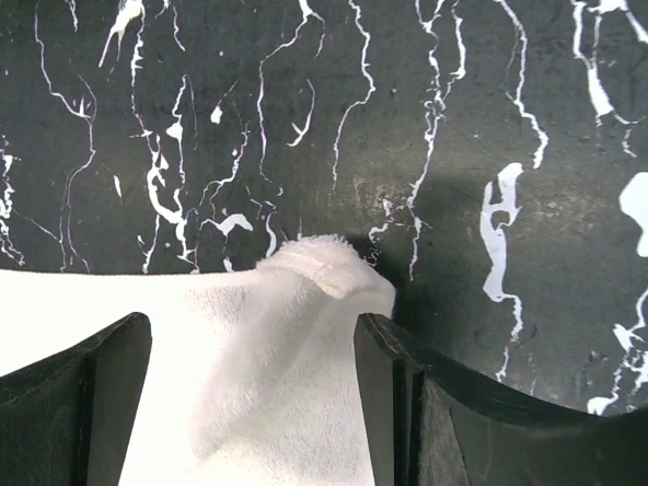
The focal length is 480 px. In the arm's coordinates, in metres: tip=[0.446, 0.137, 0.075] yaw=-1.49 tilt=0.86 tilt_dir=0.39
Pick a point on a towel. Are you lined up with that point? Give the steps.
Towel: at (249, 454)
Going straight down, the gripper lands at: (293, 301)
Error right in the picture ≈ -0.025 m
Error up in the picture ≈ -0.074 m
Picture right, in the arm's axes = (cos(yaw), sin(yaw)) = (cos(-1.49), sin(-1.49)) = (0.081, -0.997)
Picture up, in the arm's axes = (-sin(yaw), cos(yaw)) = (0.997, 0.081)
Move = error right × picture right + error up × picture up = -0.025 × (0.081, -0.997) + (-0.074) × (0.997, 0.081) = (-0.076, 0.019) m
New position = tip + move = (0.446, 0.137) + (-0.076, 0.019) = (0.370, 0.156) m
Distance to move = √((-0.076)² + 0.019²) = 0.078 m
Lined up (within 0.02 m)? 0.078 ≥ 0.02, so no
